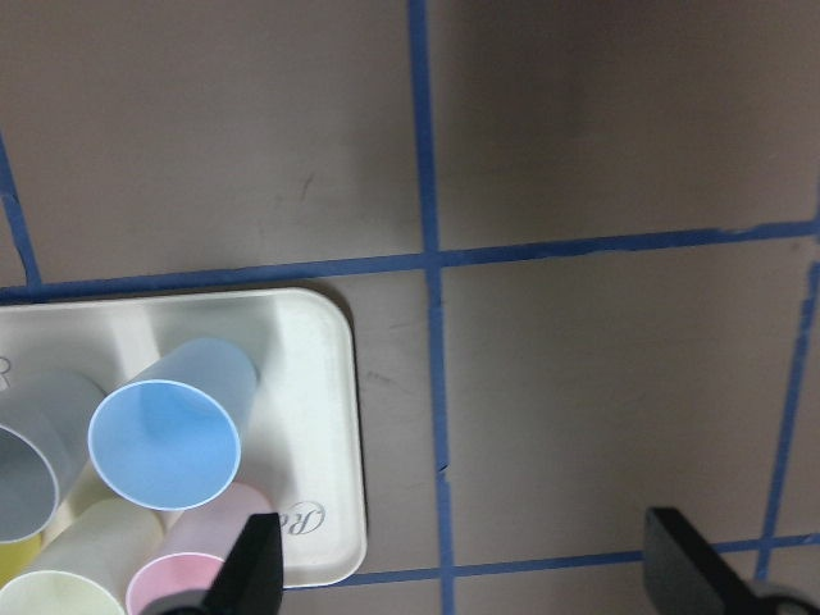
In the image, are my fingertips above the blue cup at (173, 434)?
No.

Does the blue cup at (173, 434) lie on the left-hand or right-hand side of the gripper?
Left.

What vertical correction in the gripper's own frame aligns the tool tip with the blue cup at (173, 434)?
Down: 4.0 cm.

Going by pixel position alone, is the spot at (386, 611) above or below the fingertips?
Below.

